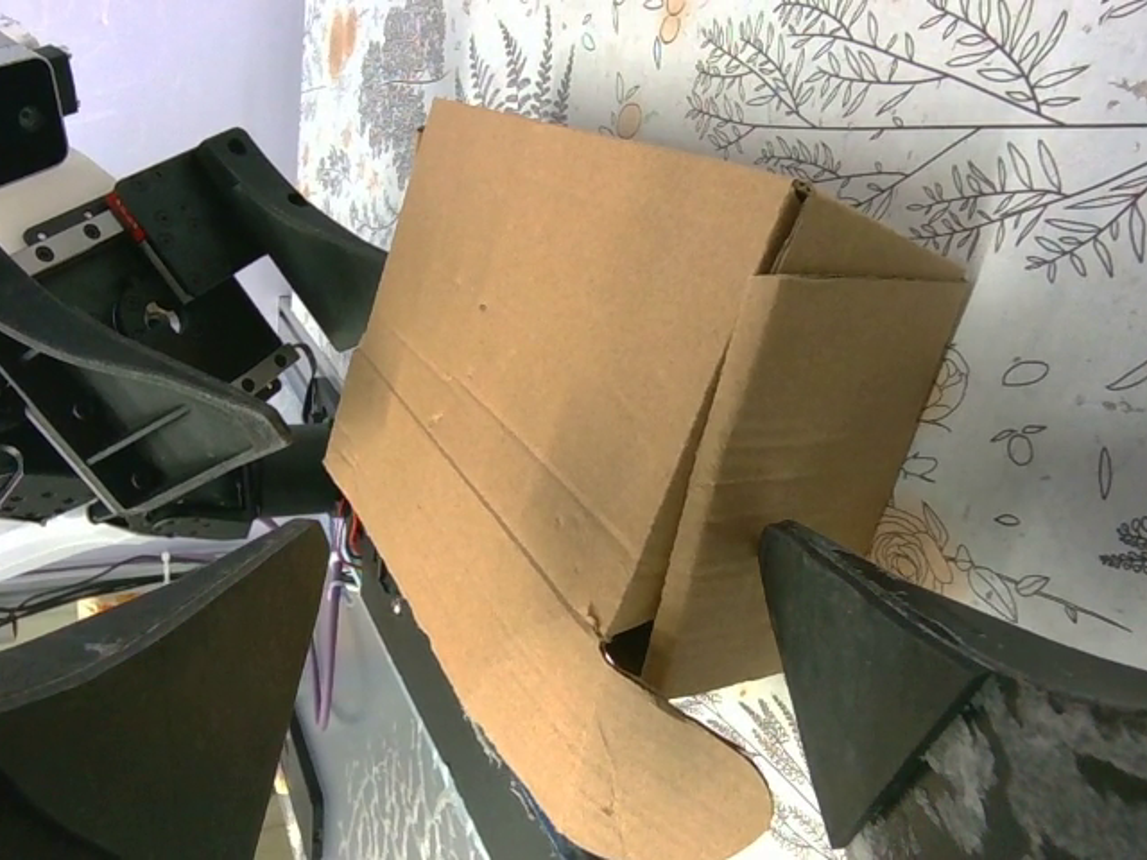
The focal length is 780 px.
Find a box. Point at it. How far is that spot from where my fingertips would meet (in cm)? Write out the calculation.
Where the fingertips would meet: at (542, 534), depth ≈ 14.9 cm
Box: at (647, 359), depth ≈ 15.0 cm
Ahead = object depth - fingertip depth = 15.0 - 14.9 = 0.1 cm
Right of the fingertips ≈ 2.0 cm
Down from the fingertips ≈ -3.4 cm
Straight-line distance = √(ahead² + right² + down²) = √(0.1² + 2.0² + (-3.4)²) = 3.9 cm
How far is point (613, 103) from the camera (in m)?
0.252
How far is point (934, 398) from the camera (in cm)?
15.7
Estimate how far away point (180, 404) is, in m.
0.247
